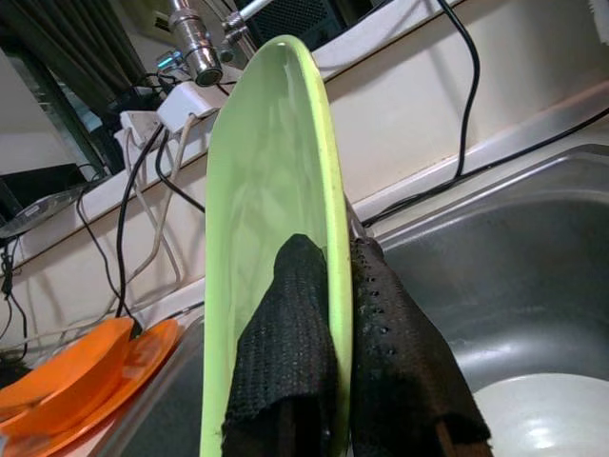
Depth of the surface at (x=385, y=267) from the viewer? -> ~7.8 cm
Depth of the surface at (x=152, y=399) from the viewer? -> ~40.9 cm
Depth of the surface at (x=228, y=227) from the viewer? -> ~23.7 cm
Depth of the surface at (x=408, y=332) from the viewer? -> ~6.2 cm
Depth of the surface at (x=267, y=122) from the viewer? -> ~16.8 cm
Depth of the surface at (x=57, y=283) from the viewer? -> ~67.1 cm
